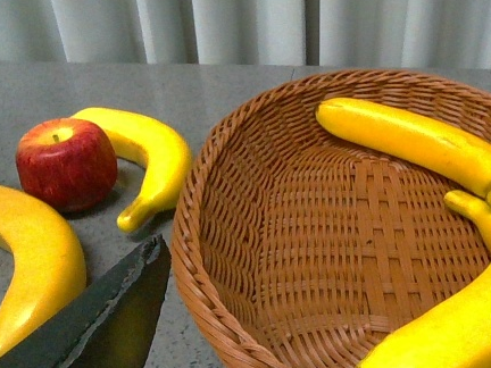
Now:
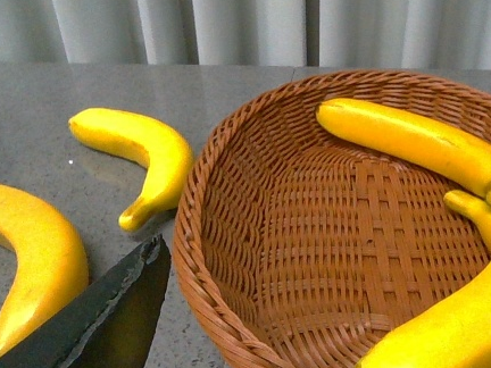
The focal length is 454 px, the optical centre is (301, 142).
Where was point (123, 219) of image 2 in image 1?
[121, 220]
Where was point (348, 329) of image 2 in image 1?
[347, 331]
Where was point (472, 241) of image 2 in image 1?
[472, 241]
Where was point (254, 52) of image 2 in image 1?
[253, 51]
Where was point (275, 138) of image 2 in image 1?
[274, 137]
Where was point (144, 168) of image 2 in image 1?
[143, 168]
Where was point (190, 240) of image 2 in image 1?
[188, 241]
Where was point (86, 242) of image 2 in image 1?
[84, 243]
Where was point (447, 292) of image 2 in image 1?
[447, 293]
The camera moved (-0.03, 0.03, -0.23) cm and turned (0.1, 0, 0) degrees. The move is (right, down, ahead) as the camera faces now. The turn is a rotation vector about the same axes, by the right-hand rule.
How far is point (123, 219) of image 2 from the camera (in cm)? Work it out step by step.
Match in image 1: (121, 220)
Lens distortion: small
Corrected for the turn = (121, 220) rotated by (-0.1, 0, 0) degrees = (121, 221)
Disparity in x = 121 - 123 = -2 px, too small to triangulate
Depth ≈ 32.5 cm
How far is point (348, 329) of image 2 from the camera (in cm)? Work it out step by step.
Match in image 1: (347, 331)
Lens distortion: small
Corrected for the turn = (347, 331) rotated by (-0.1, 0, 0) degrees = (347, 332)
Disparity in y = 332 - 329 = 3 px, too small to triangulate
Depth ≈ 25.8 cm
